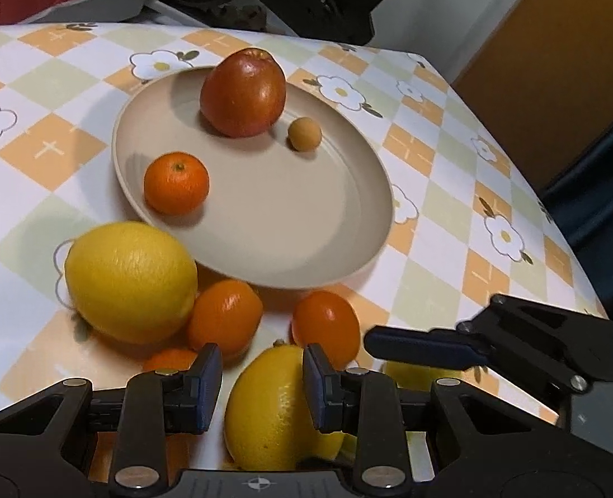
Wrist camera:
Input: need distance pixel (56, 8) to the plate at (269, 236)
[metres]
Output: My estimate is 0.926 m.
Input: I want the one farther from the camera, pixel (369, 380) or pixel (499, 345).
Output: It would be pixel (499, 345).
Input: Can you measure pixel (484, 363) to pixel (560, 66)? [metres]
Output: The distance is about 0.785 m.
